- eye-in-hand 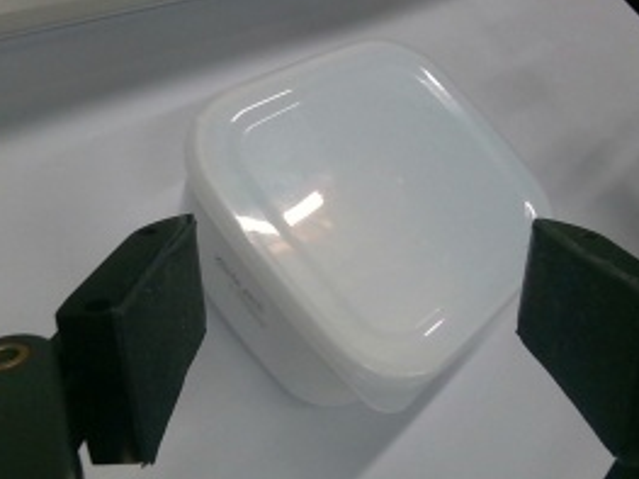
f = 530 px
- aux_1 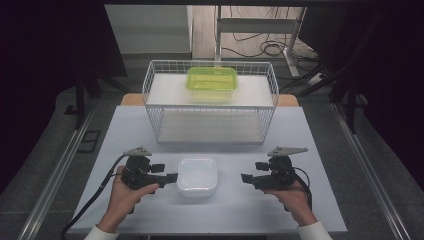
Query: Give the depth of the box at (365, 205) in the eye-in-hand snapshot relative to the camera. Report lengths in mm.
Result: 173
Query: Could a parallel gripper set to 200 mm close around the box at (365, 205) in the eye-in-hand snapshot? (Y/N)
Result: Y.
